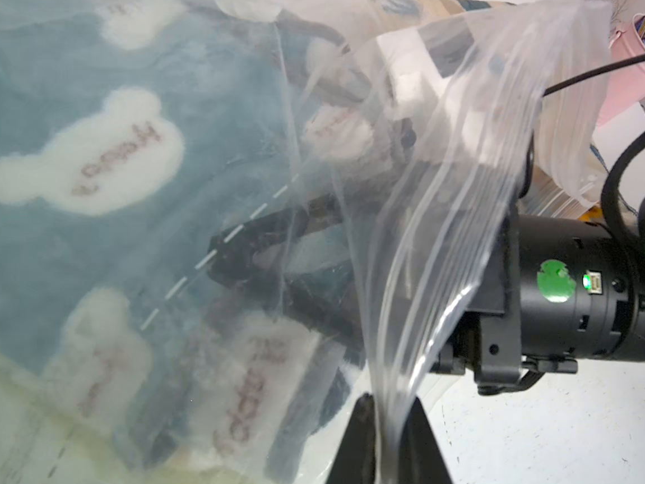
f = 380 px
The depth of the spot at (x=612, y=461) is 33 centimeters.
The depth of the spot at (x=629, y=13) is 59 centimeters.
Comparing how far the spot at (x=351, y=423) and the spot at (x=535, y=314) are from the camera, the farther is the spot at (x=535, y=314).
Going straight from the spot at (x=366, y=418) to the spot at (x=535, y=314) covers 8 centimeters.
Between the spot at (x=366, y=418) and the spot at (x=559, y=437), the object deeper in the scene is the spot at (x=559, y=437).
